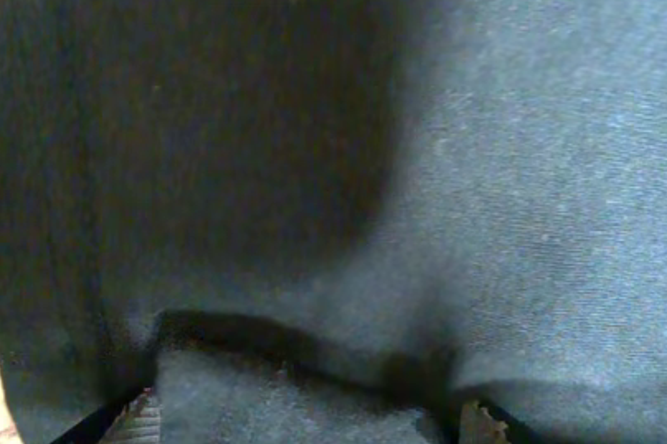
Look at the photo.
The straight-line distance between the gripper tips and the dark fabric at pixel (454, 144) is 54 mm.
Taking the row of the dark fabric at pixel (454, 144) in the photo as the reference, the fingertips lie below it.
